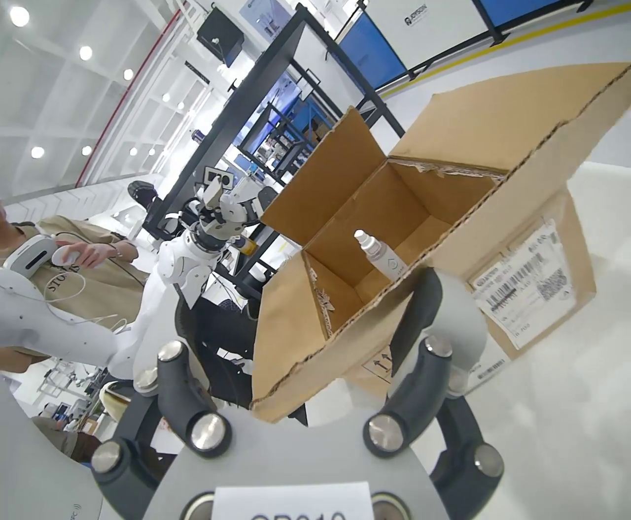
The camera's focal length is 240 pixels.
[request] camera to the bottle at x=376, y=257 distance pls
Tell me briefly.
[reply] It's about 38.4 cm away.
[request] how much further is pixel x=490, y=353 than the shipping label at x=528, y=290 from the cam
Tell me briefly.
[reply] 3.8 cm.
[request] Quick one: depth of pixel x=51, y=338? Tell me briefly.
[reply] I'd say 43.6 cm.
